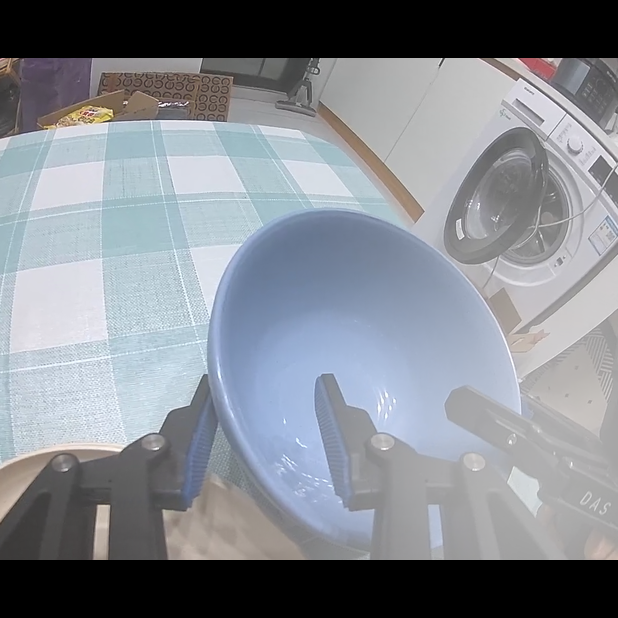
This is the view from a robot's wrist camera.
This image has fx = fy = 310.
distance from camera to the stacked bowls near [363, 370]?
Maybe 19.9 centimetres.
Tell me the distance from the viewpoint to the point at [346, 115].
That's 159.5 centimetres.
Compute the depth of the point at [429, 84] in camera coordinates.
Roughly 108.1 centimetres from the viewpoint.
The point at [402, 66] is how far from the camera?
That's 116.4 centimetres.
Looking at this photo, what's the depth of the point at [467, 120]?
98.9 centimetres or so.
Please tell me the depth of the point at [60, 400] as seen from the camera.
13.9 centimetres.
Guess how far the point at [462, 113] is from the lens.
Roughly 99.6 centimetres from the viewpoint.
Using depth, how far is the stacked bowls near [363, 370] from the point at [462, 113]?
That's roughly 131.3 centimetres.
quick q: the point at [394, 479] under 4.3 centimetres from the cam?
No.
